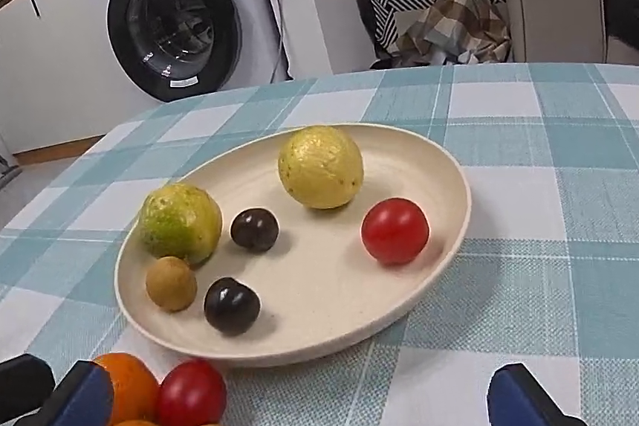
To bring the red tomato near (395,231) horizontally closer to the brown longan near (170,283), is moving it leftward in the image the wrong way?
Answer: No
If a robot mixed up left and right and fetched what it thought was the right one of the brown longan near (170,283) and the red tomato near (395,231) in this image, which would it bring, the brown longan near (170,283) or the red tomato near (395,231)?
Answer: The brown longan
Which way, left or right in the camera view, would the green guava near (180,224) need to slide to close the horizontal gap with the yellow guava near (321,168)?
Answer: Right
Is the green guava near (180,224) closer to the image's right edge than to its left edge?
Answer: No
